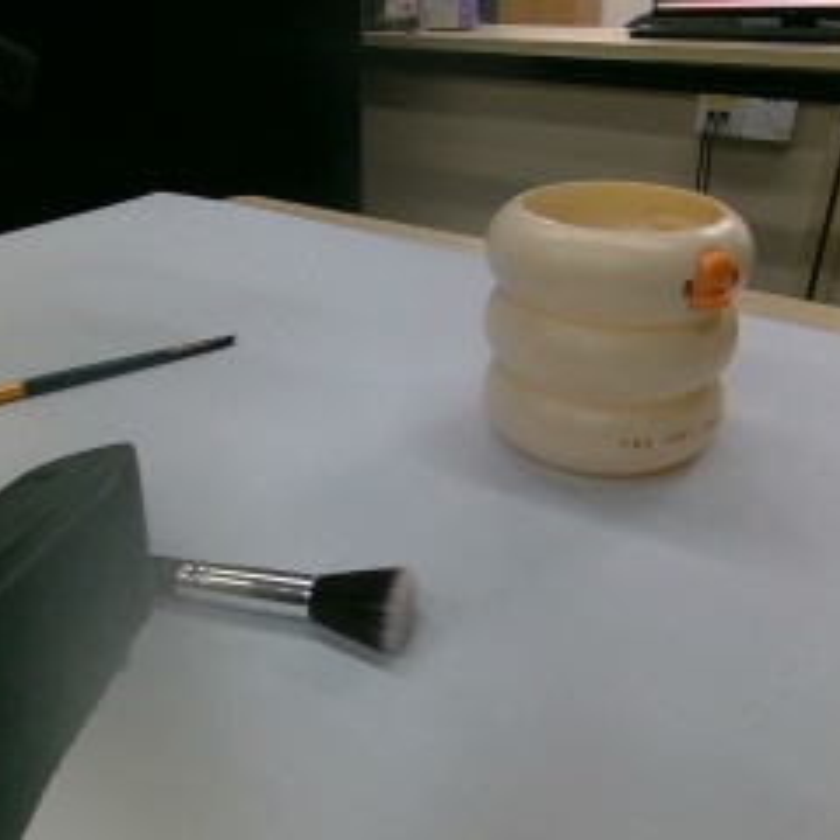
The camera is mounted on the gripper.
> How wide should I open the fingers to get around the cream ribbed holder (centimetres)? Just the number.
9.7
